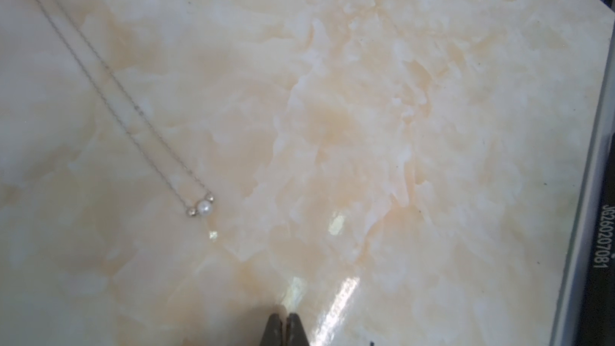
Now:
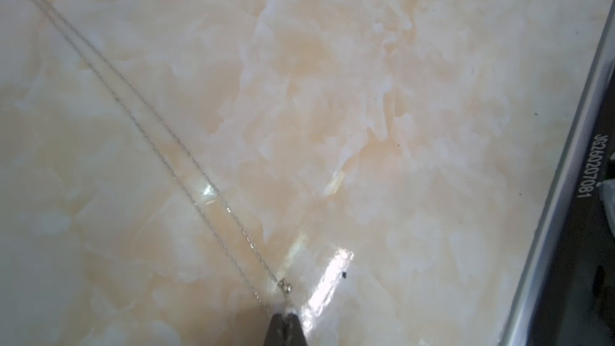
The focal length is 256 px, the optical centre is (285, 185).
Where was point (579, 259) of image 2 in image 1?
moved
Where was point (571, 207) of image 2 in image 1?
moved
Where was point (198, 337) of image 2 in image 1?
out of view
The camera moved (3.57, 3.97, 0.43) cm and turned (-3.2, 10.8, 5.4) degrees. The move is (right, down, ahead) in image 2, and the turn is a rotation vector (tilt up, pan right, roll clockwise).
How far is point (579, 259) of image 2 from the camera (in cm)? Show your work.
Match in image 1: it moved, so can't triangulate
Depth by eye ≈ 12.8 cm
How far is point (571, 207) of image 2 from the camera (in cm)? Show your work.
Match in image 1: it moved, so can't triangulate
Depth by eye ≈ 14.2 cm
